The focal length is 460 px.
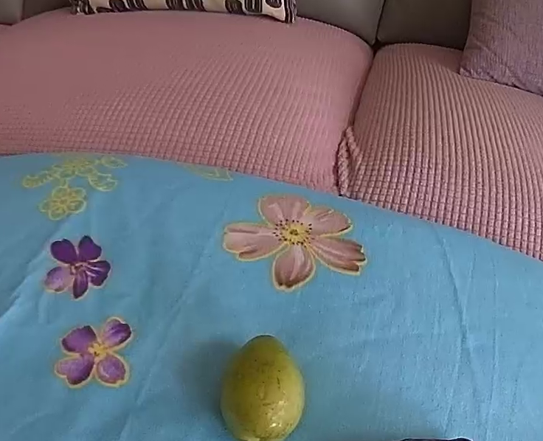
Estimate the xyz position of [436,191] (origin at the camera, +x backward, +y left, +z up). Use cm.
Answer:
(-38.9, -14.6, 3.1)

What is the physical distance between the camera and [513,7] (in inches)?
22.68

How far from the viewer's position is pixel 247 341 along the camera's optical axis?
0.230m

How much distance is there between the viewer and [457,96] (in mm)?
534

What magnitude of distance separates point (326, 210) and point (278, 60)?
0.315 meters

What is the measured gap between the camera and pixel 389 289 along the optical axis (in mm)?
266

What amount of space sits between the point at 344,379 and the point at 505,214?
0.246 meters

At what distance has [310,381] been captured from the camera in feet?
0.707

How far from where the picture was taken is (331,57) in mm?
634

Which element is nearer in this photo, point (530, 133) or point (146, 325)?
point (146, 325)

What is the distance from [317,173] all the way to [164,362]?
0.251 metres

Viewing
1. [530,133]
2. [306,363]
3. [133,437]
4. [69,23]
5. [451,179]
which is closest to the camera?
[133,437]

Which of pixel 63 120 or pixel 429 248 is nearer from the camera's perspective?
pixel 429 248

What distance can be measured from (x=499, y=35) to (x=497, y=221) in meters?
0.384

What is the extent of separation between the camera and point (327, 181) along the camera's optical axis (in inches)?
16.38

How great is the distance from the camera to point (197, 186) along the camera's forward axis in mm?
321

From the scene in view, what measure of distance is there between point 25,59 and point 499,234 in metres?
0.618

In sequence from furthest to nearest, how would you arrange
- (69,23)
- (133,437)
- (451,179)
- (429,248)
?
(69,23), (451,179), (429,248), (133,437)

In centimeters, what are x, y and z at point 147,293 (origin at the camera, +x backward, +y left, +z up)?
(-24.6, 7.0, -4.0)

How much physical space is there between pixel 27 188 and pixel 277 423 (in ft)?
0.848

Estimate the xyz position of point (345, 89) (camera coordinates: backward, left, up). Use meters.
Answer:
(-0.586, -0.098, 0.179)

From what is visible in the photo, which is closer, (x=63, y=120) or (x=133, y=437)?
(x=133, y=437)

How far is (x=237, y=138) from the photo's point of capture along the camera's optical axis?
1.376 ft
